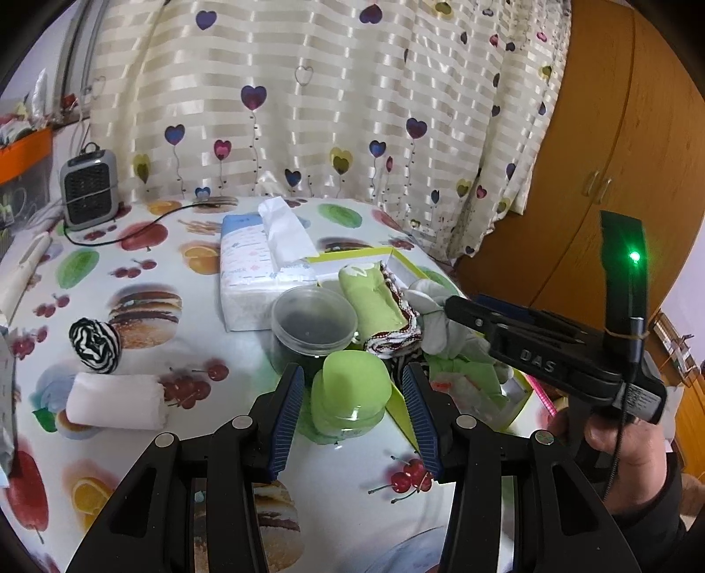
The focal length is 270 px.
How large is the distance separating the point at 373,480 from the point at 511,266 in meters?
1.00

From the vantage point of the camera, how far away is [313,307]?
0.22 m

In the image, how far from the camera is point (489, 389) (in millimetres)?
209

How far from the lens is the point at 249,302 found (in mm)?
228

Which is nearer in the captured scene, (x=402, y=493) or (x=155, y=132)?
(x=402, y=493)

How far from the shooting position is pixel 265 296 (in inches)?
9.06

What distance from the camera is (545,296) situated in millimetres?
811

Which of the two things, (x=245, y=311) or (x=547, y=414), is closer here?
(x=245, y=311)

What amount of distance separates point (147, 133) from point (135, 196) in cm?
15.3

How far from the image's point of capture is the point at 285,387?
0.10m

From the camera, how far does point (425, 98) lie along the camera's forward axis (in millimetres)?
599

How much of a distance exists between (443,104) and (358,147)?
1.042 ft

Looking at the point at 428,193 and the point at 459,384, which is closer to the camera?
the point at 459,384

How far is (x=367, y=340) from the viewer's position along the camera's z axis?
21.2 cm

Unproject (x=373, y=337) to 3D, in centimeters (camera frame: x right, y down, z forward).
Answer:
(1.7, 3.0, 21.0)

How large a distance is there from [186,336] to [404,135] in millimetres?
749

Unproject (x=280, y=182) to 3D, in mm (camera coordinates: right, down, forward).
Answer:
(-182, -298, 632)

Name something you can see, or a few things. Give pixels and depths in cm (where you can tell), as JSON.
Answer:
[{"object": "tissue pack", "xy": [260, 264], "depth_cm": 23.0}, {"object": "small heater", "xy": [88, 194]}, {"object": "clear round tub", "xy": [313, 321]}, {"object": "zebra-striped sock ball", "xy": [94, 346]}, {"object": "green lidded jar", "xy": [350, 396], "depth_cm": 16.7}, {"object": "white cloth roll", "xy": [117, 401]}]
